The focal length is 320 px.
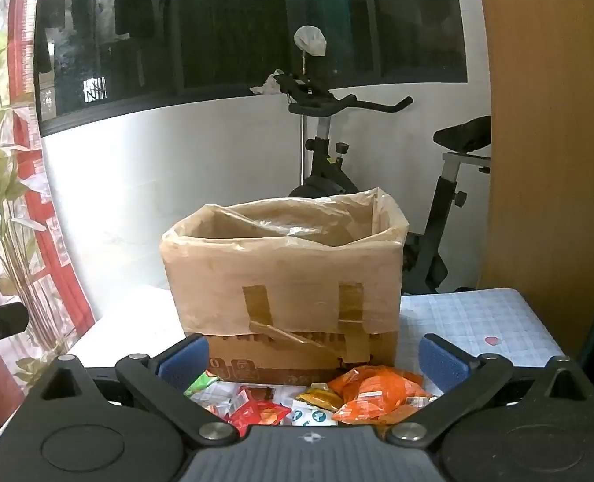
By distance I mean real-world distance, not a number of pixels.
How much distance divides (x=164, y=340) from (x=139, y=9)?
1.472m

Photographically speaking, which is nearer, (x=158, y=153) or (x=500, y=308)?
(x=500, y=308)

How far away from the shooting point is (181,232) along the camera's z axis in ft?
1.430

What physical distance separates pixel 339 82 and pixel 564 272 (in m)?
1.426

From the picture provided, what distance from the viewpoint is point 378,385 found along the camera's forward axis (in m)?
0.321

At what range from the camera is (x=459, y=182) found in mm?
1096

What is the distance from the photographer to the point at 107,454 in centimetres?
4.2

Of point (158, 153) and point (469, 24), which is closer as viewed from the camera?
point (469, 24)

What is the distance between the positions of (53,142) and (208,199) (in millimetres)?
746

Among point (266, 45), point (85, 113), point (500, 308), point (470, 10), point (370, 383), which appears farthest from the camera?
point (266, 45)

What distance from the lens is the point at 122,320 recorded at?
2.077ft

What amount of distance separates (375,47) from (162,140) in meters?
1.080

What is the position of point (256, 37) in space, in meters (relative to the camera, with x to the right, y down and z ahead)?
(-0.227, -1.111, 1.527)

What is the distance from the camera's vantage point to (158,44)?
122.5cm

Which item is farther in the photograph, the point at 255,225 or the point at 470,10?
the point at 470,10

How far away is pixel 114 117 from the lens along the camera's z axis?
43.17 inches

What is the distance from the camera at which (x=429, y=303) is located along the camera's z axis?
58.1 centimetres

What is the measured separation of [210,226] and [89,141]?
91.5 cm

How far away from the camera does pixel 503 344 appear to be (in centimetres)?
43.1

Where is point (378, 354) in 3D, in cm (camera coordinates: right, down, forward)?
(10.3, 14.2, 38.6)

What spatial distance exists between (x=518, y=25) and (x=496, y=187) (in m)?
0.345

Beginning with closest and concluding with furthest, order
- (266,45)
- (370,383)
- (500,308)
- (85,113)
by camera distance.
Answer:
(370,383) → (500,308) → (85,113) → (266,45)

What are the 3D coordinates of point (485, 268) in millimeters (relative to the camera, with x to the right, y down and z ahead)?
(419, 57, 643)
